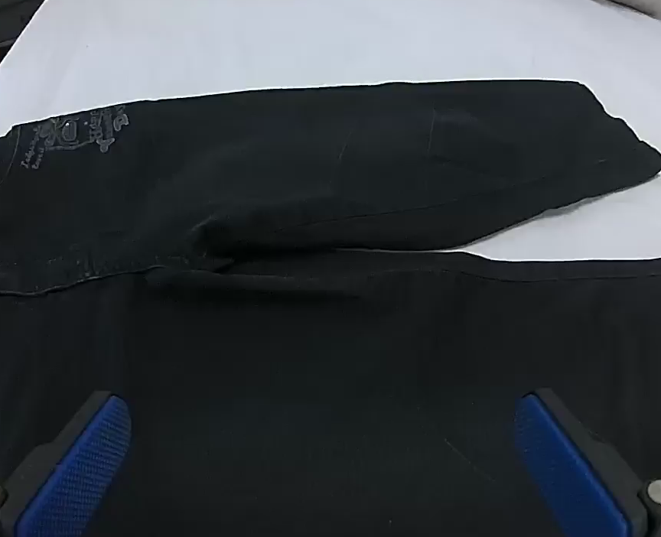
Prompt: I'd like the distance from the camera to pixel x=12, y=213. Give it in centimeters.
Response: 28.5 centimeters

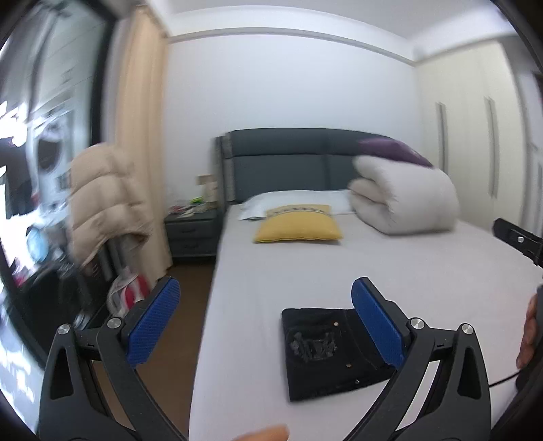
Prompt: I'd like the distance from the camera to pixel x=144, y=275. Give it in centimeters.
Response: 123.4 centimeters

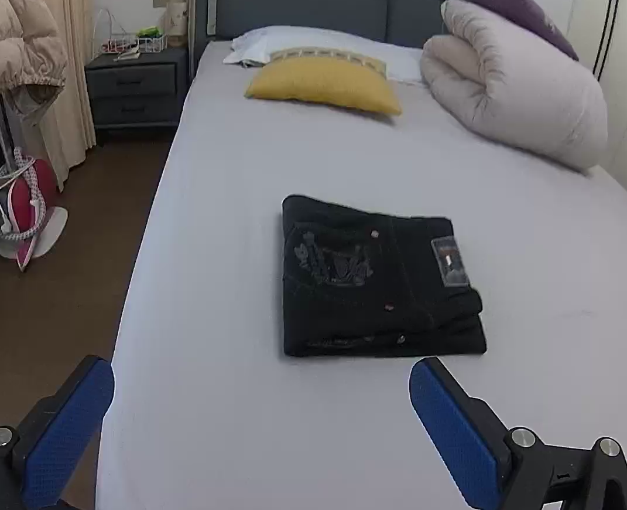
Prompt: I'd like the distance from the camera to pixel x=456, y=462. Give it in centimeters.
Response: 8.1 centimeters

